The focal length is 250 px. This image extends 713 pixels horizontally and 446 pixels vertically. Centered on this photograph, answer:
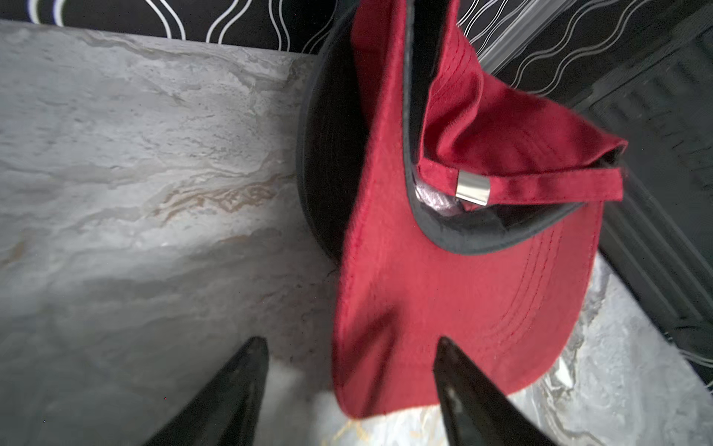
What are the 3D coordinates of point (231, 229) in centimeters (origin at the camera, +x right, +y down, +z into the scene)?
(-5.4, 0.8, 11.3)

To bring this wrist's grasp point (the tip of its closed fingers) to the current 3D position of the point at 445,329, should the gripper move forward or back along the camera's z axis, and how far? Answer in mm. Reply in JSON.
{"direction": "forward", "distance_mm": 29}

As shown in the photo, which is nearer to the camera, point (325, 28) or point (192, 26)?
point (192, 26)

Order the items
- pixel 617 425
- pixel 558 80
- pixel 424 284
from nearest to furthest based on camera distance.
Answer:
1. pixel 424 284
2. pixel 617 425
3. pixel 558 80

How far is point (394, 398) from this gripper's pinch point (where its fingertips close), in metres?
0.03

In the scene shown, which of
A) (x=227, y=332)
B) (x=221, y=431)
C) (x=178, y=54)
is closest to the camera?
(x=221, y=431)

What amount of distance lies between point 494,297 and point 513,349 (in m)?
0.03

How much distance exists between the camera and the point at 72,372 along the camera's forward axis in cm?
7.2

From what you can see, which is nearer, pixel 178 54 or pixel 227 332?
pixel 227 332

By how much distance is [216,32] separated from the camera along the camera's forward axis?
170 mm

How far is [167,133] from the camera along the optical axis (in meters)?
0.12

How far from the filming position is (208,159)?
4.80 inches

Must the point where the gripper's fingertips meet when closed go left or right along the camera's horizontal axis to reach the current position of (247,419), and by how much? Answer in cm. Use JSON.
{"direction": "left", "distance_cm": 3.4}

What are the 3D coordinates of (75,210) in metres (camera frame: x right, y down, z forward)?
(-0.098, 0.000, 0.089)

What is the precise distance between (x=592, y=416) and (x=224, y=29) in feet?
1.23

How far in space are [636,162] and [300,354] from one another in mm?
426

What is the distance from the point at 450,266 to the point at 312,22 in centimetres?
21.2

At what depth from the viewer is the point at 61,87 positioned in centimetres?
10.4

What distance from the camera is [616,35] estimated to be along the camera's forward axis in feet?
1.16

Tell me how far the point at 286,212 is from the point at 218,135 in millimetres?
52

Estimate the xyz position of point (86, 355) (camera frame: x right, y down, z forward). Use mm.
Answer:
(-80, 41, 75)

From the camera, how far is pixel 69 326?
0.249 feet

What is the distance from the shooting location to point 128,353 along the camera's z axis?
0.08 meters

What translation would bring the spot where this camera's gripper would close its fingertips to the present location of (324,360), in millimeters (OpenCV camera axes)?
(-12, 11, 13)

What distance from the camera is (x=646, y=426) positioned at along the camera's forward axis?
220 millimetres

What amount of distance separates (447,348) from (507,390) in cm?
9.2

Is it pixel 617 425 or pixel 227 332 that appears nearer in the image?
pixel 227 332
